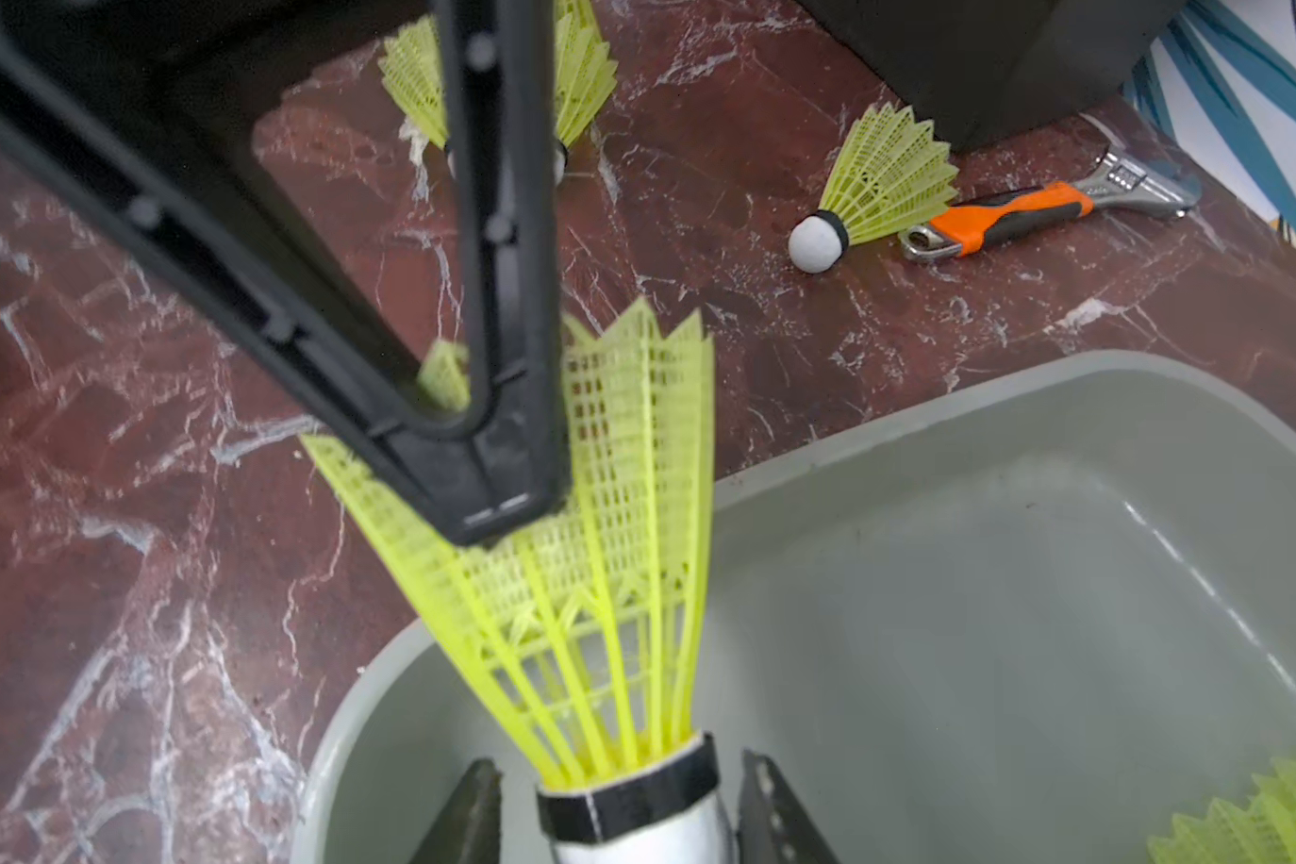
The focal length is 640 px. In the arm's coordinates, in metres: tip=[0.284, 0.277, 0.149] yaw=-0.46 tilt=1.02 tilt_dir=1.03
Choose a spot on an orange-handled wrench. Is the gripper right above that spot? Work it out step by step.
Orange-handled wrench: at (1032, 212)
Where the gripper would land: (621, 791)
Error right in the picture: about 0.242 m
Error up in the picture: about 0.274 m
Picture right, in the arm's axes = (cos(yaw), sin(yaw)) = (cos(-0.46), sin(-0.46)) = (0.896, -0.444)
Picture up, in the arm's axes = (-sin(yaw), cos(yaw)) = (0.444, 0.896)
Move = error right * picture right + error up * picture up = 0.242 * (0.896, -0.444) + 0.274 * (0.444, 0.896) = (0.338, 0.138) m
New position = tip + move = (0.284, 0.277) + (0.338, 0.138) = (0.622, 0.415) m
Length of the move = sqrt(0.338^2 + 0.138^2) = 0.365 m
Lined up (within 0.02 m)? 0.365 >= 0.02, so no
